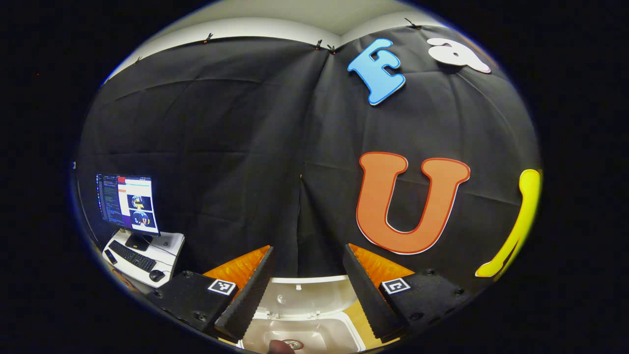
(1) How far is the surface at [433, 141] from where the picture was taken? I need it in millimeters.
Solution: 275 mm
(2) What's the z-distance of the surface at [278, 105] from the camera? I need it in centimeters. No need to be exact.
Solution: 57 cm
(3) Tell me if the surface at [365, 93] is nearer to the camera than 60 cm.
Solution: yep
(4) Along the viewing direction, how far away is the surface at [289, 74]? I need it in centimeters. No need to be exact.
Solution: 54 cm
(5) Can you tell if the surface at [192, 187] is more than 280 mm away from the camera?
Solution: yep
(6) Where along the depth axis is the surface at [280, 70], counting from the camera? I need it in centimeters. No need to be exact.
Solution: 53 cm
